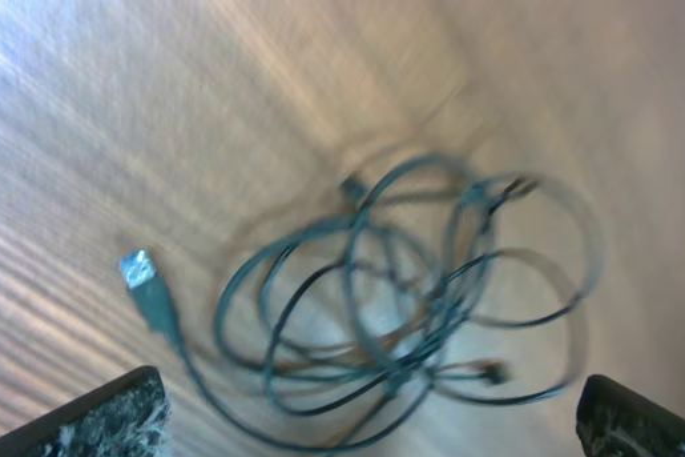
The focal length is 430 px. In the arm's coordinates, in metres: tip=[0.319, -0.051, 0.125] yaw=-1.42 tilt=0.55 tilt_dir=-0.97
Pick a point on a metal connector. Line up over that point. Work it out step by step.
Metal connector: at (138, 271)
Going straight down, the gripper lands at: (238, 251)
Offset right in the picture ≈ -0.045 m
Offset up in the picture ≈ -0.003 m
Picture right, in the arm's axes = (cos(yaw), sin(yaw)) = (cos(-1.42), sin(-1.42)) = (0.150, -0.989)
Picture up, in the arm's axes = (-sin(yaw), cos(yaw)) = (0.989, 0.150)
Move = offset right × picture right + offset up × picture up = -0.045 × (0.150, -0.989) + (-0.003) × (0.989, 0.150) = (-0.010, 0.044) m
Target = tip + move = (0.319, -0.051) + (-0.010, 0.044) = (0.309, -0.007) m
Length of the move = √((-0.010)² + 0.044²) = 0.045 m
Already lined up (within 0.02 m)? 0.045 ≥ 0.02, so no
